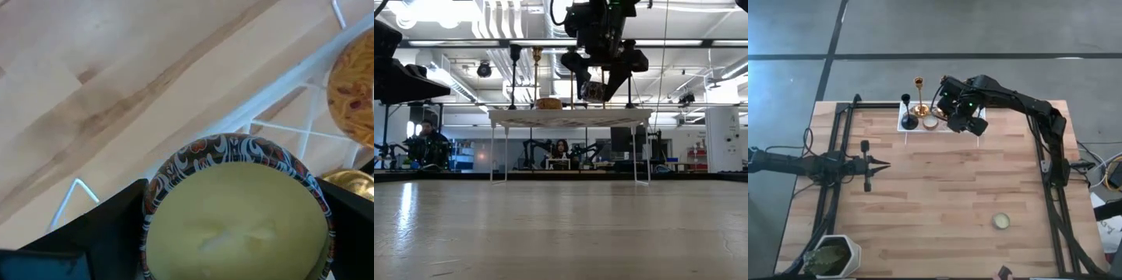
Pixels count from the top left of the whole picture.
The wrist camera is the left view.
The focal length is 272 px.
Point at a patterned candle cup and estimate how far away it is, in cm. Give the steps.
Location: (235, 219)
Endpoints: (144, 215), (331, 215)
Apparent span = 331 - 144 = 187 px
Physical span ~ 5.7 cm
Distance from the camera = focal length * physical span / apparent span = 272 * 5.7 / 187 = 8.3 cm
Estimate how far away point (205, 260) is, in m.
0.089
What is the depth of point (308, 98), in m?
0.310
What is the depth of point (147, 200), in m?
0.083
